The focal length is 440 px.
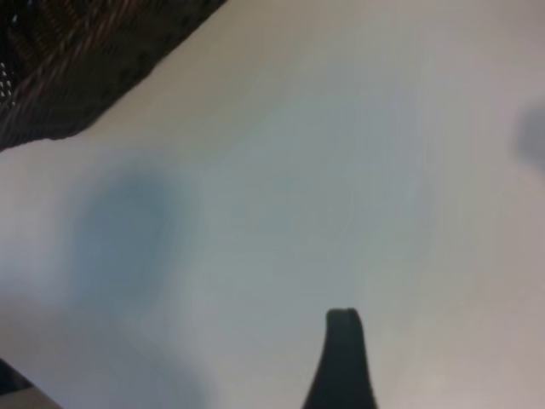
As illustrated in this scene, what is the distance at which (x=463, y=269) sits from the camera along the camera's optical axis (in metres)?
0.277

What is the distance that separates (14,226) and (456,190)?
378mm

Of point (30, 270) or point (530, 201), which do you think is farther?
point (30, 270)

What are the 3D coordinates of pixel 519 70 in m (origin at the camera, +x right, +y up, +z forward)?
(0.157, 0.080, 0.284)

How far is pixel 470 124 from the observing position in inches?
11.43

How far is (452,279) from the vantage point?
0.278 meters

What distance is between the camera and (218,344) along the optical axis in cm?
33.1

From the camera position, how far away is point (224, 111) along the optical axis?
360mm

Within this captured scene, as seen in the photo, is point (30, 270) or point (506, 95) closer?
point (506, 95)

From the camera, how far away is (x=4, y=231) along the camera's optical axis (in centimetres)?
40.5

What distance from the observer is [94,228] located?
15.34 inches

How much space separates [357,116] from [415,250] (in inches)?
4.11

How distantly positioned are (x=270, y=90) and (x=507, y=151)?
17.5 centimetres

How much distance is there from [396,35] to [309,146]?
10.1 cm

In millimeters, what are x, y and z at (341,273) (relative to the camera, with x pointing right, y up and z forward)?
(47, -55, 306)

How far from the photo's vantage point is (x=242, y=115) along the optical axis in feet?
1.159

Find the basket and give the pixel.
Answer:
(77,60)
